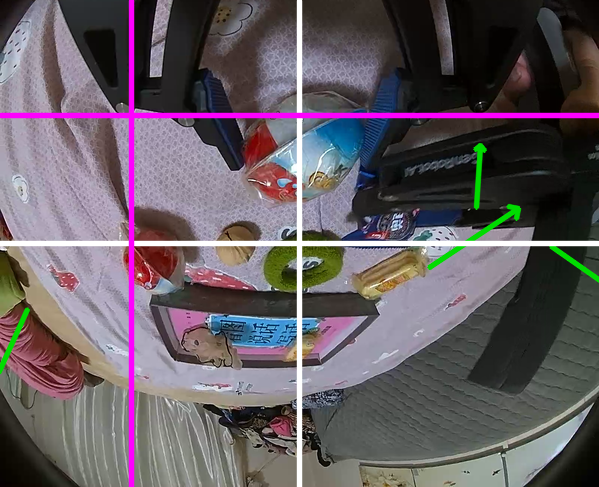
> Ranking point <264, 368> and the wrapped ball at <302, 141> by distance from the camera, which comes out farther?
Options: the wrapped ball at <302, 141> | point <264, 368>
point <264, 368>
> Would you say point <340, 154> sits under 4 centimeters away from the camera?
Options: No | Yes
No
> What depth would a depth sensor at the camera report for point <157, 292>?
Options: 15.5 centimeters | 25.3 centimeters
15.5 centimeters
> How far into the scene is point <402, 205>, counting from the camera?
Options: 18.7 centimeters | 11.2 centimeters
11.2 centimeters
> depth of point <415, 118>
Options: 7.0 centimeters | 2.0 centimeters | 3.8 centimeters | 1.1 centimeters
7.0 centimeters
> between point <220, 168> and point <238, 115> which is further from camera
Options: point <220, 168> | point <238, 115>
point <220, 168>
